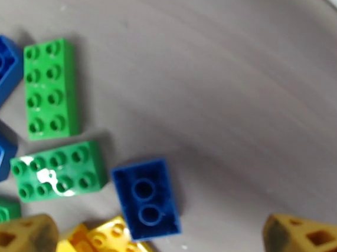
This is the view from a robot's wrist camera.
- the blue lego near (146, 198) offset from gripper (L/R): 1 cm to the left
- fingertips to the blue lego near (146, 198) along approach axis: 4 cm
